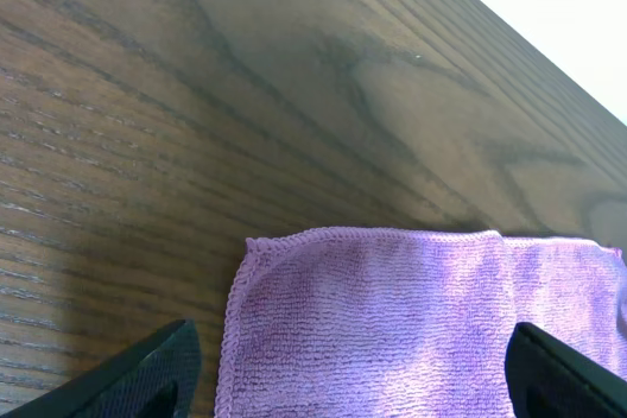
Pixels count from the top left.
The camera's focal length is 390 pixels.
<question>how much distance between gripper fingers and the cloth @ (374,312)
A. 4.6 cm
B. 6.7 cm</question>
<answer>B.</answer>
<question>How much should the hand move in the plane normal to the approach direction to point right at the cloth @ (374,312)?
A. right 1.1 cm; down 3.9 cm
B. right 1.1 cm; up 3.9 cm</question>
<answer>A.</answer>
